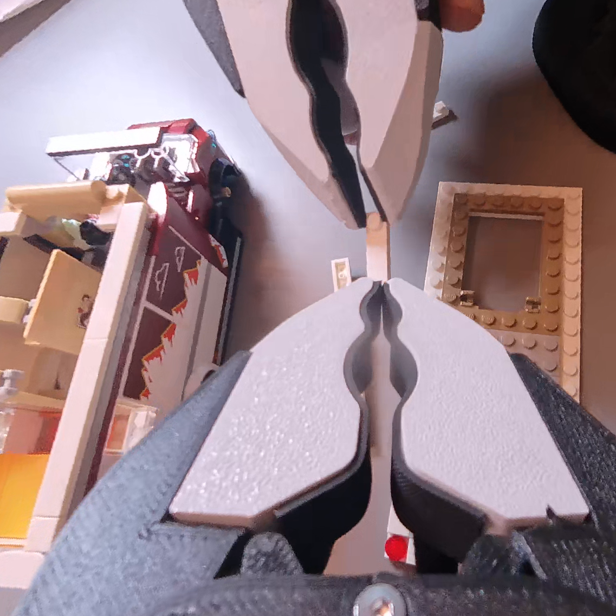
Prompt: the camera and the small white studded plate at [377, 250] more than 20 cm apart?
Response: nope

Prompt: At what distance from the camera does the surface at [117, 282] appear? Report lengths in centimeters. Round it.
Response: 15 cm

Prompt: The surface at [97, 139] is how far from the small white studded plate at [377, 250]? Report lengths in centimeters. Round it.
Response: 12 cm

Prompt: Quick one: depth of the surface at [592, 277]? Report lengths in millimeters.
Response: 165 mm

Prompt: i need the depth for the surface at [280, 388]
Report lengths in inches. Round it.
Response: 3 in

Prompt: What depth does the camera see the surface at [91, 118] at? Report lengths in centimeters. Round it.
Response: 30 cm

